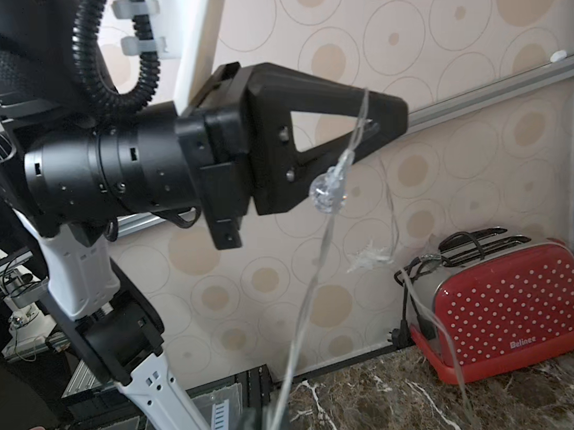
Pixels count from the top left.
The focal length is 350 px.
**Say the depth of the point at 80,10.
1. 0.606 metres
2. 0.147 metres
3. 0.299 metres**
2.

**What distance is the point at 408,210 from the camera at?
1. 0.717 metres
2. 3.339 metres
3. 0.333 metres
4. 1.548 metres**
1.

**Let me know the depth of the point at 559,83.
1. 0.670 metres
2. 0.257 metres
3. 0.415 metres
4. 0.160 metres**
1.

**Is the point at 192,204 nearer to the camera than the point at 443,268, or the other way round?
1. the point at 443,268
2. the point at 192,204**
2.

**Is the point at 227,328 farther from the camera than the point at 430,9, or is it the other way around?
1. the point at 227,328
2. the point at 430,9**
1.

